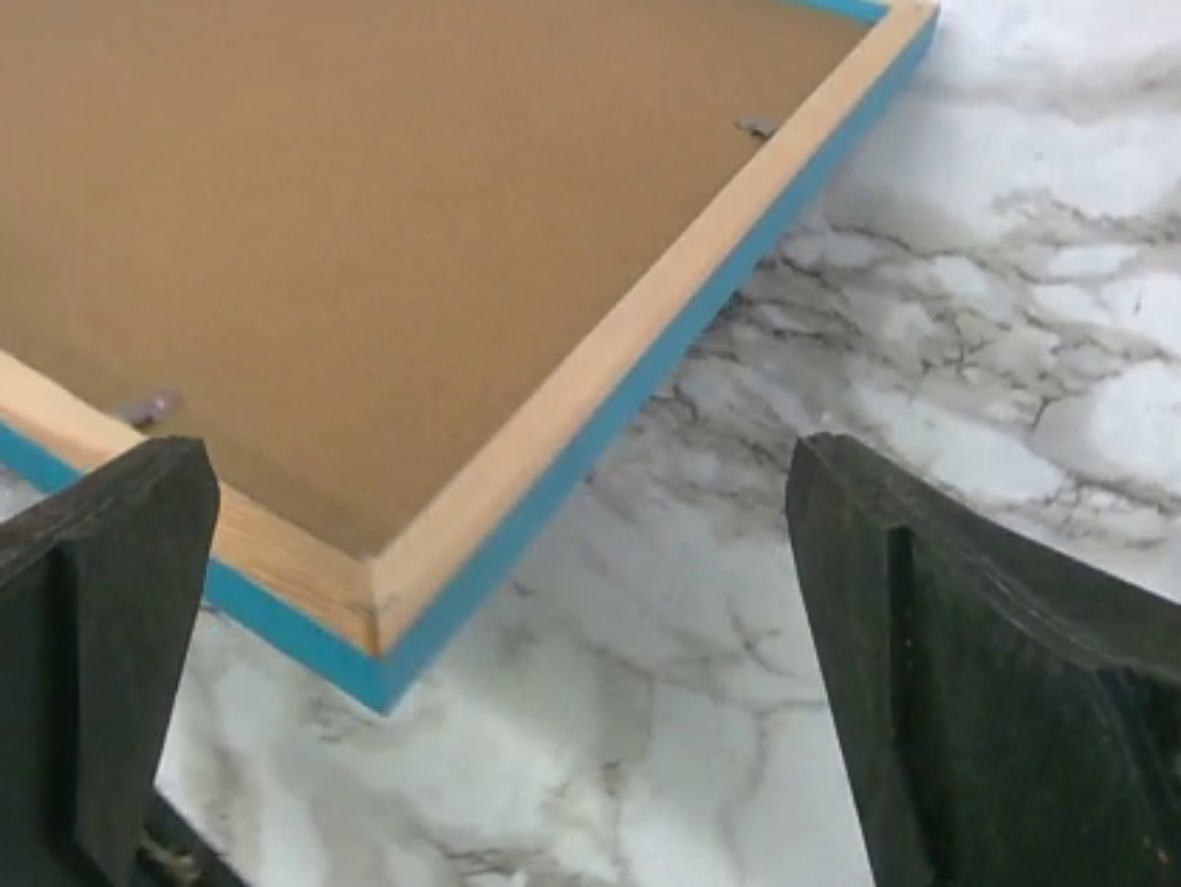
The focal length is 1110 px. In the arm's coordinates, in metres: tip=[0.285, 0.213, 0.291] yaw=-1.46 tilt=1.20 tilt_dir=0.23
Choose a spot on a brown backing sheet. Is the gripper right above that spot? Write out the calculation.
Brown backing sheet: pixel (295, 142)
Spot straight below the gripper: (755, 590)
Gap right in the picture: about -0.109 m
Gap up in the picture: about 0.125 m
Picture right, in the arm's axes = (cos(yaw), sin(yaw)) = (cos(-1.46), sin(-1.46)) = (0.111, -0.994)
Picture up, in the arm's axes = (-sin(yaw), cos(yaw)) = (0.994, 0.111)
Move = gap right * picture right + gap up * picture up = -0.109 * (0.111, -0.994) + 0.125 * (0.994, 0.111) = (0.112, 0.122) m
Target = tip + move = (0.285, 0.213) + (0.112, 0.122) = (0.397, 0.335) m
Distance to move = sqrt(0.112^2 + 0.122^2) = 0.166 m
Lined up (within 0.02 m)? 0.166 >= 0.02, so no
